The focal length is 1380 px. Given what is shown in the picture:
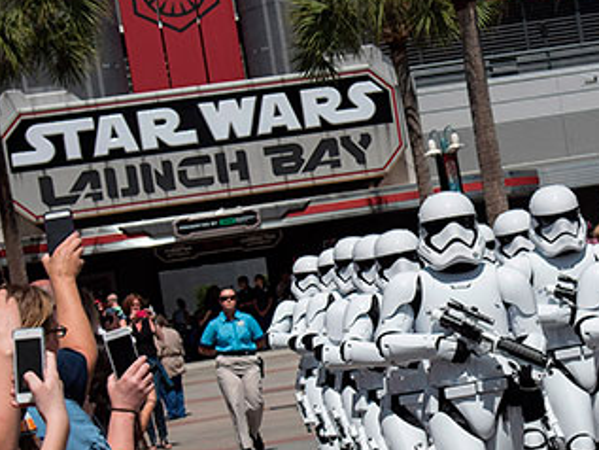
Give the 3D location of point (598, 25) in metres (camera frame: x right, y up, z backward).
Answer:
(7.73, 5.18, -35.47)

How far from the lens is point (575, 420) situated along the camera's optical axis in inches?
308

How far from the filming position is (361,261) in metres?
10.3

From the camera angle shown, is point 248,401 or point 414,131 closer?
point 248,401

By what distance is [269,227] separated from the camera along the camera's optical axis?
31.9 m

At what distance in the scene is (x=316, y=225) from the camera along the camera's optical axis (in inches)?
1350

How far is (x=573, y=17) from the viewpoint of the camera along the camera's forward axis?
35.5 meters

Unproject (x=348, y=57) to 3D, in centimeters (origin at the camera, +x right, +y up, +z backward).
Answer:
(114, 384, -3201)

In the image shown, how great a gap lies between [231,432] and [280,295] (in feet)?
42.9

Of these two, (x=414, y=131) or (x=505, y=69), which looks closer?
(x=414, y=131)

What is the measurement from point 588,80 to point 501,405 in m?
27.1

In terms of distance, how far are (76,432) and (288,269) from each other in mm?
29863

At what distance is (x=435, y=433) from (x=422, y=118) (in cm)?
2687

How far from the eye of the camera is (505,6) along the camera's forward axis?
2145 cm

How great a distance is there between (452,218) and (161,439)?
1167 cm

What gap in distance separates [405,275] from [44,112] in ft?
85.1

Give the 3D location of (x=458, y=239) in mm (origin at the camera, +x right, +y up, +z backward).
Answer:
(803, -70, -6953)

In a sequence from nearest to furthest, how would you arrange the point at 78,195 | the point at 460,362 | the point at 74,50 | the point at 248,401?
the point at 460,362
the point at 248,401
the point at 74,50
the point at 78,195

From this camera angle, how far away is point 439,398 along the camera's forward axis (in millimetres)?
6644

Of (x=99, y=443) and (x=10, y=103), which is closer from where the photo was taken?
(x=99, y=443)

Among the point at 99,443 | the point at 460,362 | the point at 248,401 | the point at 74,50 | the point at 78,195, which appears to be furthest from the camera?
the point at 78,195

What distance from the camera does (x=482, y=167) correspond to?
1831cm

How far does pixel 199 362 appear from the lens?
35.2 meters
